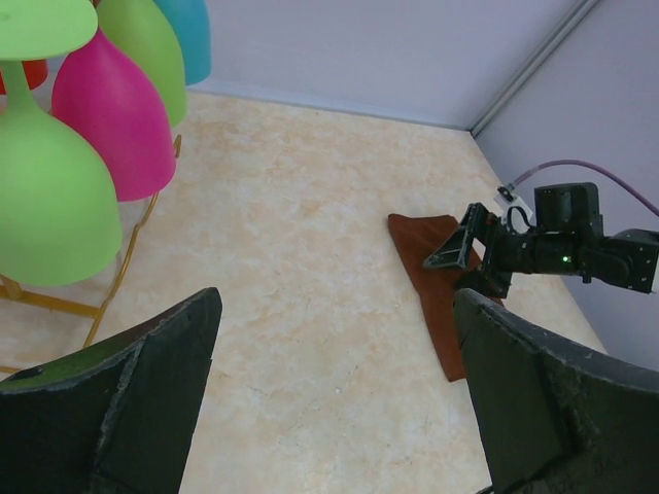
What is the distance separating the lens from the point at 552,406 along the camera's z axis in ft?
0.27

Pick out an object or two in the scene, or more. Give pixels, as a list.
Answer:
- wine glass rack (118, 275)

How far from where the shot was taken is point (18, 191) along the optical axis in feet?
0.70

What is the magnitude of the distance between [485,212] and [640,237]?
0.625 ft

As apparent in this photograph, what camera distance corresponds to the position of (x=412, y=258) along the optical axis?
67.5 centimetres

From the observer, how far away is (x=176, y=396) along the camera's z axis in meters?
0.11

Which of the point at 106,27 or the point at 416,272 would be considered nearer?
the point at 106,27

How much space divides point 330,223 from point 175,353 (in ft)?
1.80

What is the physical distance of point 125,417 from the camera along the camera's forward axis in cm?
8.4

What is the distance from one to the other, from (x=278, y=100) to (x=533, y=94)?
0.60m

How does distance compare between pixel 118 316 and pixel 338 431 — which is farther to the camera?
pixel 338 431

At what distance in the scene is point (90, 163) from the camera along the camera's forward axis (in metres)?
0.24

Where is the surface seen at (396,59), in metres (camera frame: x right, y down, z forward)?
(0.126, -0.384, 0.813)

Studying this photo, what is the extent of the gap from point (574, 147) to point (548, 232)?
462 millimetres

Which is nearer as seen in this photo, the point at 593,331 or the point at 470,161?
the point at 593,331

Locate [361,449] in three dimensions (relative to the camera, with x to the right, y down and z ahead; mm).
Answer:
(32, 240, 476)

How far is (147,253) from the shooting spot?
19.57 inches

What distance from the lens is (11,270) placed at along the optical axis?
24.8 cm
